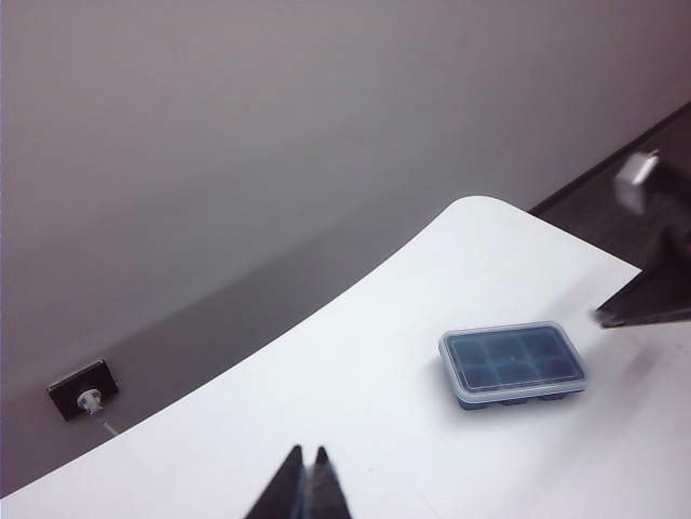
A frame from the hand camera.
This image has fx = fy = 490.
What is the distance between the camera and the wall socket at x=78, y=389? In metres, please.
Approx. 0.771 metres.
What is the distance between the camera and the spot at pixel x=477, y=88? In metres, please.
Approx. 1.017 metres.
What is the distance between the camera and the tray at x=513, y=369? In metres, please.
Approx. 0.407 metres.
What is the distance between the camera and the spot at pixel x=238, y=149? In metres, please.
Approx. 0.729 metres.
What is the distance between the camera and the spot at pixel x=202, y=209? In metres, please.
Approx. 0.743 metres.
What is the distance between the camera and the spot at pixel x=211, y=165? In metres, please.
Approx. 0.713 metres.
